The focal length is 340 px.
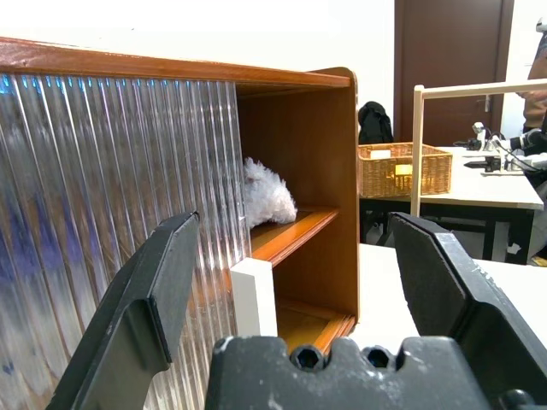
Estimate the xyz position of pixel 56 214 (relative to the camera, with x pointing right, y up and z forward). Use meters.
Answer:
(-0.099, -0.004, 0.153)

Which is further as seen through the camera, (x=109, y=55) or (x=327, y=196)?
(x=327, y=196)

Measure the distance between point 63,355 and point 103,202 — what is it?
0.075 metres

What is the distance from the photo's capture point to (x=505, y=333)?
0.067 m

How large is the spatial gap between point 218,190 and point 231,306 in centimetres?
8.6

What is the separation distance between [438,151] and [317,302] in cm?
71.3

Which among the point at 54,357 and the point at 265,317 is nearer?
the point at 54,357

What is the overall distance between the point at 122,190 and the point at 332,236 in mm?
303

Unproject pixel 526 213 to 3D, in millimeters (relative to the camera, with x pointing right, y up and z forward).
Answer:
(641, -19, 849)

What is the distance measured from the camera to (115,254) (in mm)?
177

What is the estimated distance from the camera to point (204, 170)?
0.221 meters

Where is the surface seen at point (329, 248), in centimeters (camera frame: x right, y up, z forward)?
(7.3, -5.6, 44.1)

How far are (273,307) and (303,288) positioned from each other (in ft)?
0.817

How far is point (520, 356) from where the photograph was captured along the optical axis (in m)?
0.064

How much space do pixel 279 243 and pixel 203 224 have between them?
0.113m

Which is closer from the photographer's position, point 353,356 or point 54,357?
point 353,356

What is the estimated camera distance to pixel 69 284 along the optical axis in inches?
6.28

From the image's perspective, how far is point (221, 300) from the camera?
23.9 cm

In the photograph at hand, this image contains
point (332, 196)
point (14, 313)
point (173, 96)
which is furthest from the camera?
point (332, 196)

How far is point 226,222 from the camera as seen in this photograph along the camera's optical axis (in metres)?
0.239

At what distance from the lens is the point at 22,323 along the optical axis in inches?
5.71

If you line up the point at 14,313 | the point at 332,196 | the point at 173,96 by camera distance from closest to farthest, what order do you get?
the point at 14,313
the point at 173,96
the point at 332,196

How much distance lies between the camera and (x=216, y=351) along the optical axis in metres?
0.062
